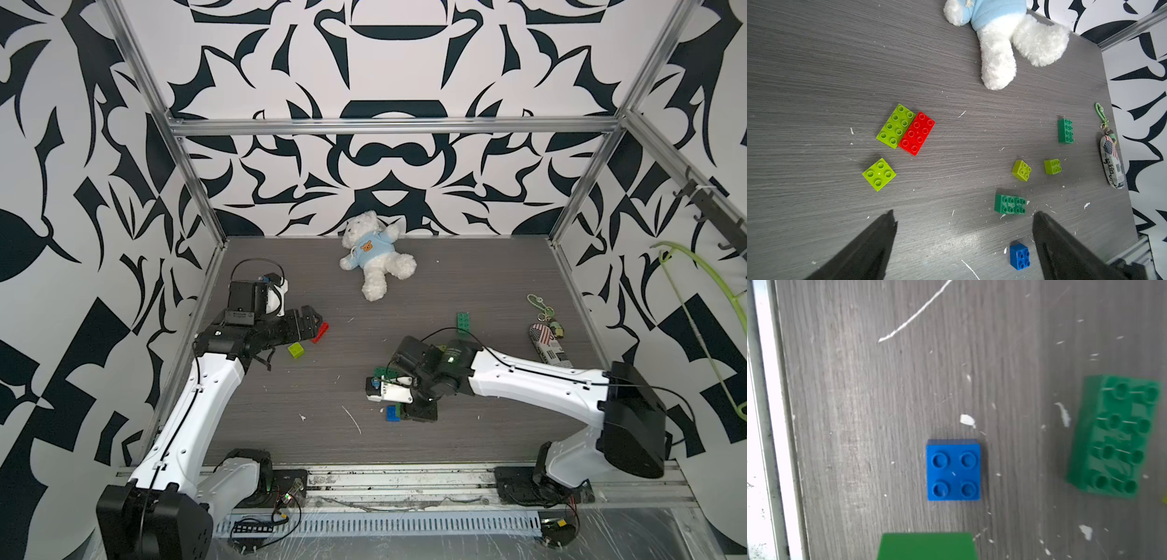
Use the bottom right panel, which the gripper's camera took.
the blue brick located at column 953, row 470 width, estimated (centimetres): 3.1
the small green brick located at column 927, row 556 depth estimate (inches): 3.0
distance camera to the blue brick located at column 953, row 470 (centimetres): 15.3
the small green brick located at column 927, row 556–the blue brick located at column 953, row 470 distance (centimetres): 7.8
